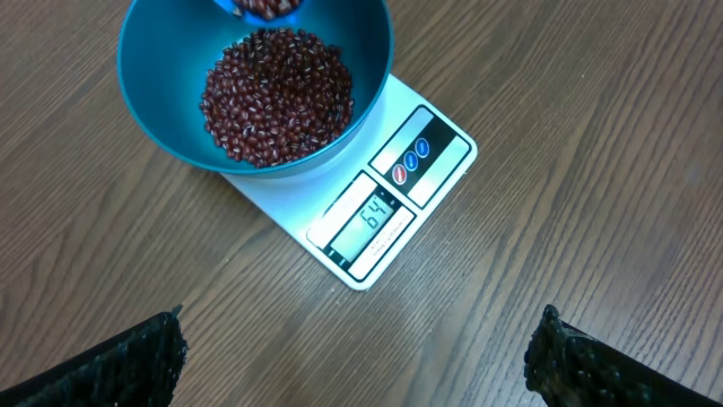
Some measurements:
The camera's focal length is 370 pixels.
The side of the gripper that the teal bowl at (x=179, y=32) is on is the left.
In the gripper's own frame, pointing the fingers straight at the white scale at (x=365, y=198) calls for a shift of 0.2 cm to the right and 4.8 cm down.
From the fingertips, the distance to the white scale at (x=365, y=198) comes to 19.1 cm.
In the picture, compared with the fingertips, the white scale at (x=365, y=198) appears higher.
